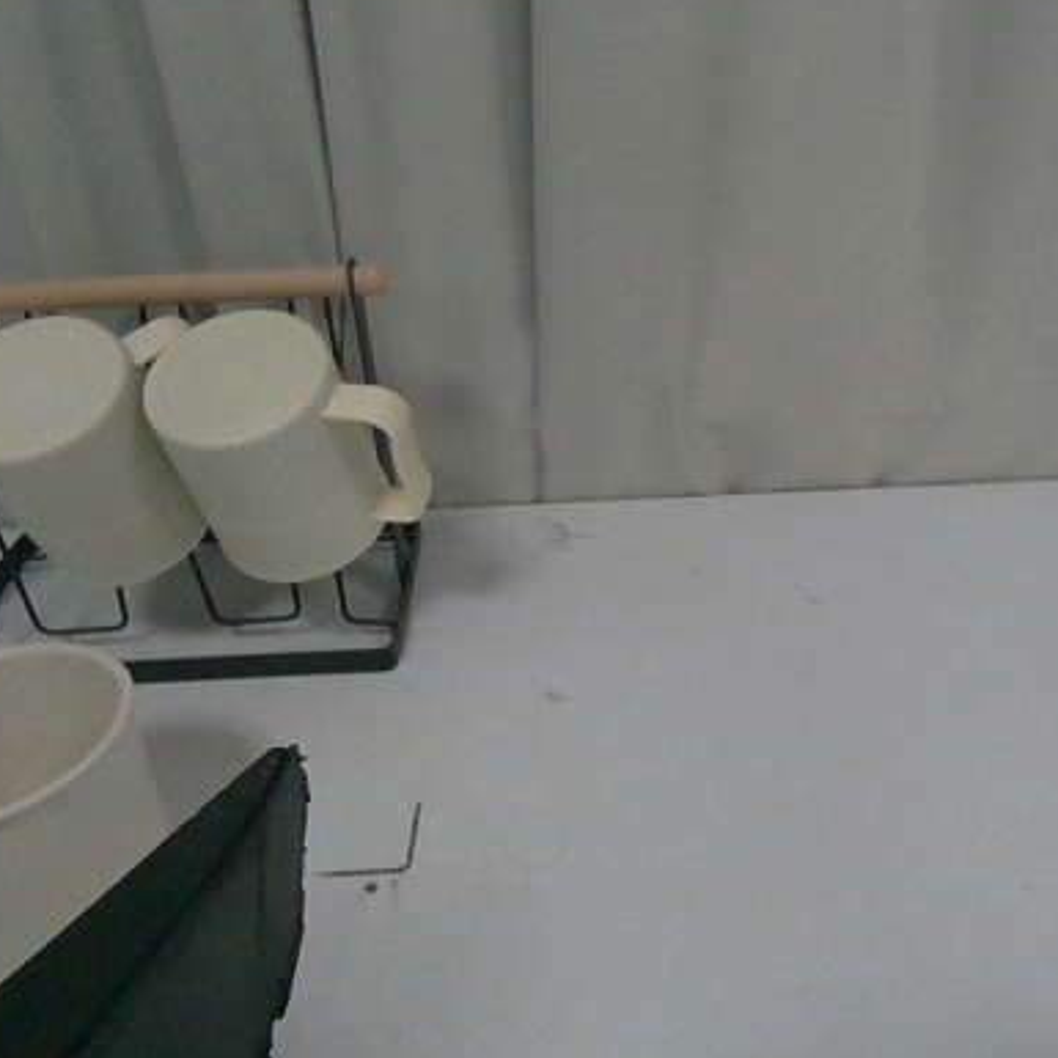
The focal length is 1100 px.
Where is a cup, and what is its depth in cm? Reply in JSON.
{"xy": [267, 432], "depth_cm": 41.9}
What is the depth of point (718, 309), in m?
0.57
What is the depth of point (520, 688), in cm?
51.2
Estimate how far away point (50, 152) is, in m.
0.49
